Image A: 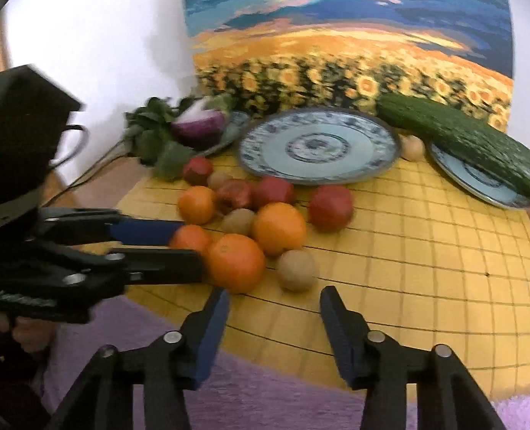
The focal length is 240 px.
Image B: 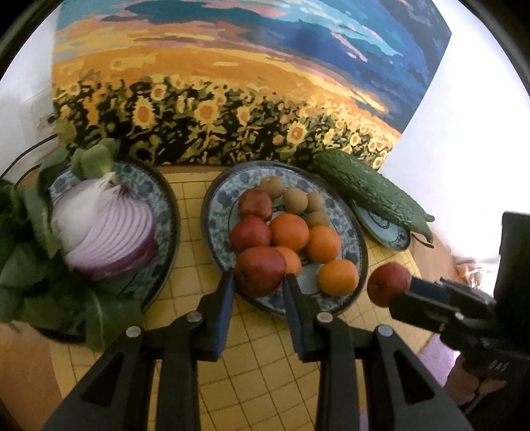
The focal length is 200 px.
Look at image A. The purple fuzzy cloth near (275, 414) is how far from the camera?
I'd say 3.2 inches.
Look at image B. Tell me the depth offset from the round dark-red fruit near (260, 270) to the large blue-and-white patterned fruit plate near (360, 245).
About 3.8 inches further away.
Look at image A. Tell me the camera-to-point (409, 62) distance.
8.2 inches, roughly.
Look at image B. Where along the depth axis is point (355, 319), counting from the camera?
The camera is 6.7 inches from point (355, 319).
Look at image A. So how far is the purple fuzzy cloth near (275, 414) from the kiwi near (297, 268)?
I'd say 3.1 inches.
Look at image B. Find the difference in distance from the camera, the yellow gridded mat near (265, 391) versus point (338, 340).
Just about 2.0 inches.
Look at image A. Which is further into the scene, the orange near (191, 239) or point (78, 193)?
That's point (78, 193).
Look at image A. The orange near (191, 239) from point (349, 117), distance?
About 9.7 inches.
